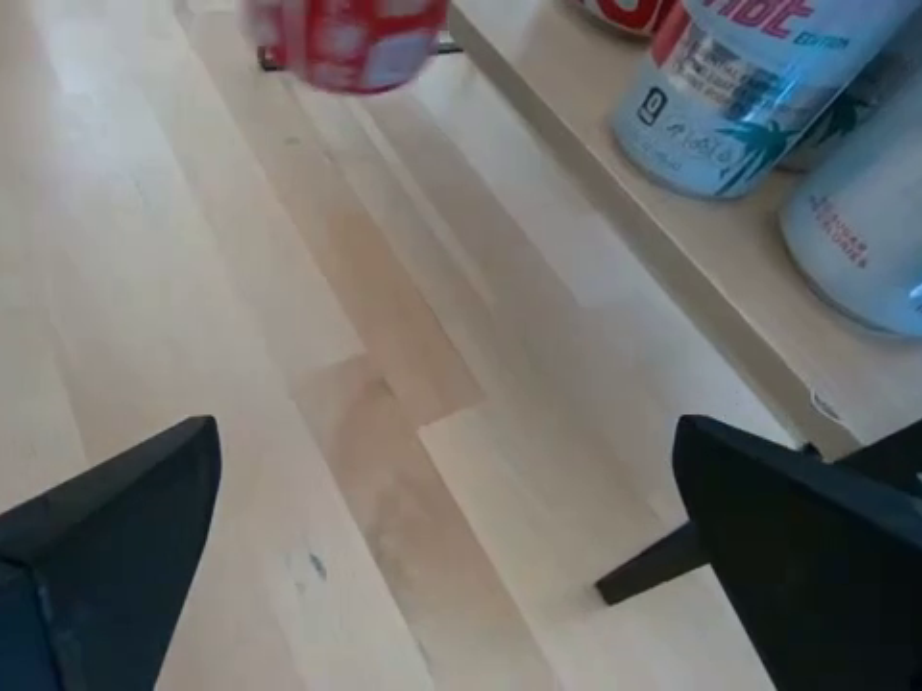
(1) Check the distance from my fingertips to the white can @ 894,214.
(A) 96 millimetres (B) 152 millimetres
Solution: B
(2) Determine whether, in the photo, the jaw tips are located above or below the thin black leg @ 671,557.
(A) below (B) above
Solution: B
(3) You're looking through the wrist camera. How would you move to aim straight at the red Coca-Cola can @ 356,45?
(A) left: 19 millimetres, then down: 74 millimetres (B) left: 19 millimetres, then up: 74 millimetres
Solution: B
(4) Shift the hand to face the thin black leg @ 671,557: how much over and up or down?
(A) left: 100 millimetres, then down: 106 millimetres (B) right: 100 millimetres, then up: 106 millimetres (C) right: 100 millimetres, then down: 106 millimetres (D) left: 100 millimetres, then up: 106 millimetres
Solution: C
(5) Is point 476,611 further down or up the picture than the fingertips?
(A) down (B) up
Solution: A
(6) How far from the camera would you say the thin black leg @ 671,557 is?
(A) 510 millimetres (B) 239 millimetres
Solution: B
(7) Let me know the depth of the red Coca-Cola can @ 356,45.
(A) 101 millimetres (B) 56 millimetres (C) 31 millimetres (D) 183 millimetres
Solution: D
